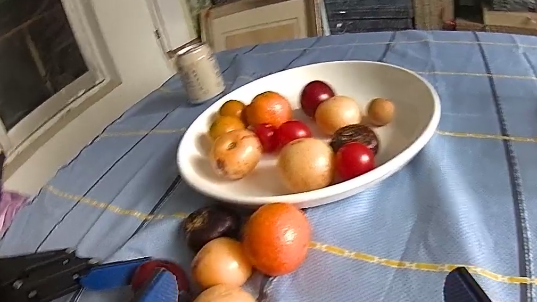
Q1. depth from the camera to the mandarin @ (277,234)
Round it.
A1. roughly 19cm

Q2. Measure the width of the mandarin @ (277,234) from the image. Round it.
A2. roughly 4cm

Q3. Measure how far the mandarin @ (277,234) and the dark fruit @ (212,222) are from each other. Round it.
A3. roughly 7cm

